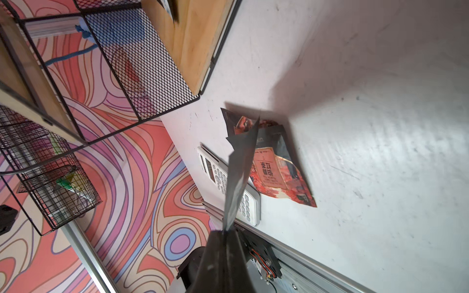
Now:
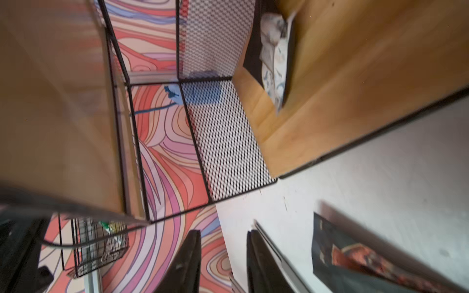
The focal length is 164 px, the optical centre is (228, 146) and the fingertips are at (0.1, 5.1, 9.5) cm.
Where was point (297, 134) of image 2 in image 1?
[193, 44]
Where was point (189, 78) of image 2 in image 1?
[92, 7]
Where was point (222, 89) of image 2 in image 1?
[141, 21]
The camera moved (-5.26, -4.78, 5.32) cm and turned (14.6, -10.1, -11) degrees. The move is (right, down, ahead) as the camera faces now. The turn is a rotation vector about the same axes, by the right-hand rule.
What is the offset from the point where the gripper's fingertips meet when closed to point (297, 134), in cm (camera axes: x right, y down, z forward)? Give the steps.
Match in image 1: (193, 44)
Lens distortion: small
Corrected for the turn = (193, 44) rotated by (-14.6, 10.1, 11) degrees = (238, 94)
Disparity in x = 238 - 297 = -59 px
Pixels from centre = 238 - 228 = 10 px
Depth = (focal length * move right - pixels from centre * move ahead) / disparity = (164 * (-5.26) - 10 * 5.32) / (-59) = (-862.64 - 53.2) / (-59) = -915.84 / (-59) = 15.5 cm
Right of the camera ~ 6.6 cm
Down from the camera ~ -1.0 cm
From the fingertips = (right, down, depth) - fingertips = (6.6, -1.0, 15.5) - (0.1, 5.1, 9.5) = (6.5, -6.1, 6.0) cm
Between the fingers? no
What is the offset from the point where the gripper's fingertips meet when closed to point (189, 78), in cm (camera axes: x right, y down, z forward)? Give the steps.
Match in image 1: (92, 7)
Lens distortion: small, but non-square pixels can throw off triangulation
Estimated depth ~ 23.2 cm
Right of the camera ~ -5.4 cm
Down from the camera ~ -9.0 cm
From the fingertips = (right, down, depth) - fingertips = (-5.4, -9.0, 23.2) - (0.1, 5.1, 9.5) = (-5.5, -14.1, 13.7) cm
Between the fingers? no
